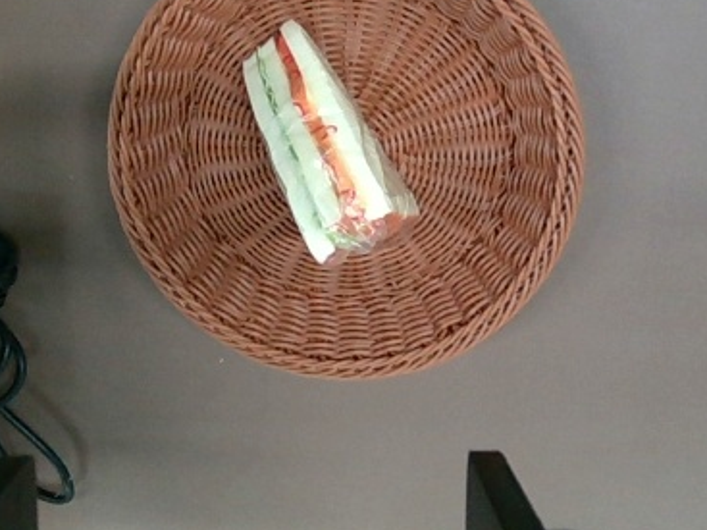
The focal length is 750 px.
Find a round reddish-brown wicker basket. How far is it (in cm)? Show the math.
Location: (507, 24)
Opposite edges: (108, 146), (584, 146)
Size in pixels = 584 - 108 = 476 px
Actual size ≈ 29.0 cm
Distance = focal length × actual size / size in pixels = 750 × 29.0 / 476 = 45.7 cm
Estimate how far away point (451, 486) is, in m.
0.577
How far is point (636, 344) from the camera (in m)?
0.538
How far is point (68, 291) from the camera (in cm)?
55.3
